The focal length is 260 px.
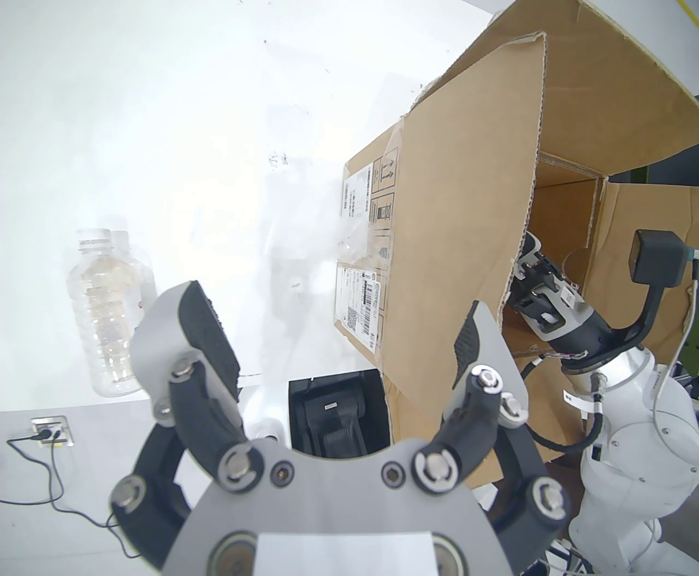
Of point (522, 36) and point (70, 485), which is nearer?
point (522, 36)

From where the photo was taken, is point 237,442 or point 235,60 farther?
point 235,60

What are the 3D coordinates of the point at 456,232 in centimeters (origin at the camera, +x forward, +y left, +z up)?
(15.5, -7.0, 3.5)

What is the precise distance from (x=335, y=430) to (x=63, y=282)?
0.806m

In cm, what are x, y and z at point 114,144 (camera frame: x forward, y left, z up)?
(27.5, 25.4, 16.5)

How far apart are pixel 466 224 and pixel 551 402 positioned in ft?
0.996

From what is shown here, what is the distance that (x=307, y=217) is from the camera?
0.361m

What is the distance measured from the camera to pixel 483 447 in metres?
0.064

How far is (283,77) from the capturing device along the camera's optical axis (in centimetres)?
31.6

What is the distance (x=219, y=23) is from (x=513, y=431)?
458mm

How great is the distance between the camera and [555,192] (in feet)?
1.174

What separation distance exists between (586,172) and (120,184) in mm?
552

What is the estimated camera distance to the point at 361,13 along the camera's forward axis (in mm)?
329

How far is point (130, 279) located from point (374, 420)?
31.88 inches

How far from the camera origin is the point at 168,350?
0.281 feet

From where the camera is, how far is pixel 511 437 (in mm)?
74

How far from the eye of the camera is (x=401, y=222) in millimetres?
212

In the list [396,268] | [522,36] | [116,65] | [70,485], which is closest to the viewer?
[522,36]

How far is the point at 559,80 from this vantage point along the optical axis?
15.8 cm

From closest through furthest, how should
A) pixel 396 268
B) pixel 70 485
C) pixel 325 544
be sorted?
pixel 325 544 < pixel 396 268 < pixel 70 485

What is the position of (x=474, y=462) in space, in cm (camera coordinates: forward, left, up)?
(6.1, -3.3, -4.2)

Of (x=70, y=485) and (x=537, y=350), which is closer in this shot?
(x=537, y=350)

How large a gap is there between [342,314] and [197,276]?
0.637 ft
